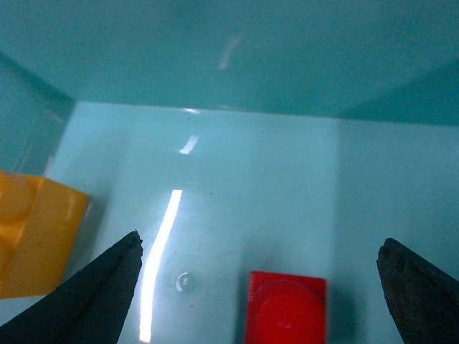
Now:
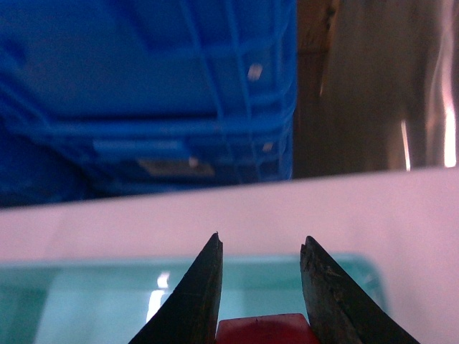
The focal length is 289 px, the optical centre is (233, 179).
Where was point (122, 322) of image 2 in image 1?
[164, 142]
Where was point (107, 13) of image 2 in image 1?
out of view
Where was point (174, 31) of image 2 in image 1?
out of view
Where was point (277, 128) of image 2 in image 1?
out of view
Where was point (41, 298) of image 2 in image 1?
[67, 108]
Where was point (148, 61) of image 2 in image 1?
out of view
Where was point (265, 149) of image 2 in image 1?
out of view
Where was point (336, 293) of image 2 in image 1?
on the gripper
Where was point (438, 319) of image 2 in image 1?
out of view
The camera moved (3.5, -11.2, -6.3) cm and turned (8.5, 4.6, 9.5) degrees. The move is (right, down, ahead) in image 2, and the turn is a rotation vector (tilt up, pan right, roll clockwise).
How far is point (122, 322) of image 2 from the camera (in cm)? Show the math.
In image 1: (164, 142)
Lens distortion: small
Without the rotation = (164, 142) rotated by (-8.5, -4.6, -9.5) degrees = (138, 199)
Parallax in y = 199 - 322 = -123 px
Pixels from centre = 199 - 179 = 20 px
Depth = (focal length * move down - pixels from centre * move ahead) / parallax = (289 * (-11.2) - 20 * (-6.3)) / (-123) = (-3236.8 - (-126)) / (-123) = -3110.8 / (-123) = 25.3 cm
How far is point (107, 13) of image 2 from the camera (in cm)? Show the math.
In image 1: out of view, so can't triangulate
Depth ≈ 16.3 cm
